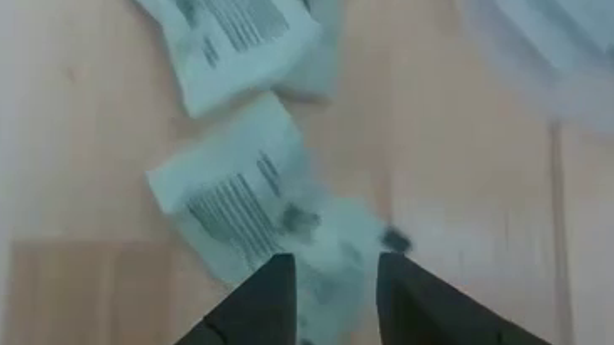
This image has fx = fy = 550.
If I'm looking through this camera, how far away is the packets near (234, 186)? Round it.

5in.

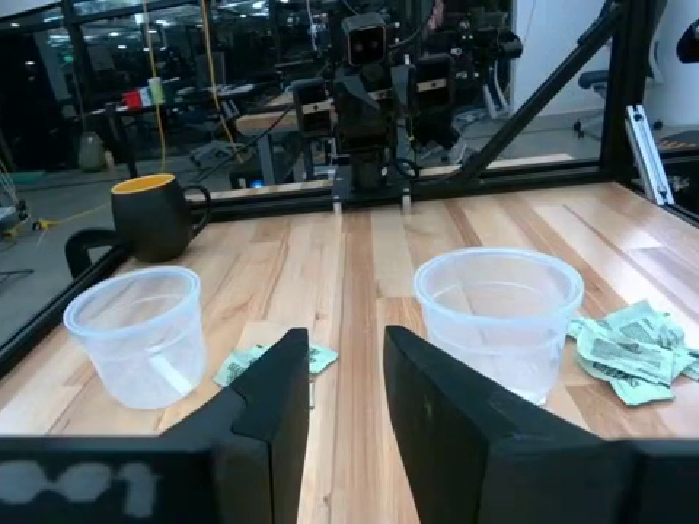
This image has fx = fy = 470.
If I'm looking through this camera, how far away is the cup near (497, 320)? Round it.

11in.

